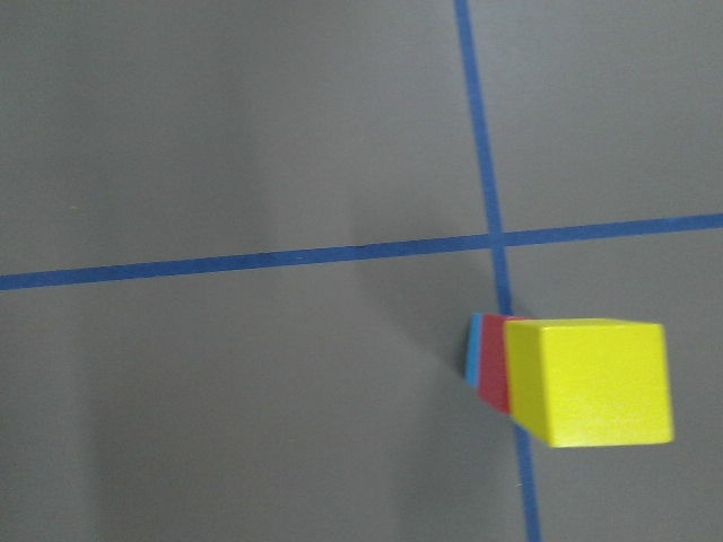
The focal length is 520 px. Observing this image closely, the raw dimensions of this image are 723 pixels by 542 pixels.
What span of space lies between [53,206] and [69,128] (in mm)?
57

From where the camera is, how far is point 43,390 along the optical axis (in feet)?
1.20

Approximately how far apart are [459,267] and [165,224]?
21.0 cm

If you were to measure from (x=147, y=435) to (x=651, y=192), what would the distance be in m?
0.39

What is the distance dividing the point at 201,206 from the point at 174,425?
6.08 inches

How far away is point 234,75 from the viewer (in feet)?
1.24

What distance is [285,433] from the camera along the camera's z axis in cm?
36.4

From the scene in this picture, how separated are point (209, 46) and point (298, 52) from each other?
2.53 inches

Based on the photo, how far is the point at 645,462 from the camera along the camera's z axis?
1.194ft

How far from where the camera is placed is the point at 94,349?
1.200ft

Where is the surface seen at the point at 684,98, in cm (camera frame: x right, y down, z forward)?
(23.3, -12.6, 37.7)

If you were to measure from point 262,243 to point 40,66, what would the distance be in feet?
0.67

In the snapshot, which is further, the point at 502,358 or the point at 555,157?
the point at 555,157

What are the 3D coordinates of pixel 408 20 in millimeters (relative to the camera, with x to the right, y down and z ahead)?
(34, -183, 379)

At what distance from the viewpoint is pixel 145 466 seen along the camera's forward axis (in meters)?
0.36

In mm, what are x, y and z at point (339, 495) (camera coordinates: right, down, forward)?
(-15, 153, 362)

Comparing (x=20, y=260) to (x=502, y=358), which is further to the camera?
(x=20, y=260)

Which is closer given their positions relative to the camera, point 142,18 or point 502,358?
point 502,358

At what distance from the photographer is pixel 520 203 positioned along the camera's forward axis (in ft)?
1.23

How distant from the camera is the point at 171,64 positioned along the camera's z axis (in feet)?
1.23

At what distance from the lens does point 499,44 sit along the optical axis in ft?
1.24
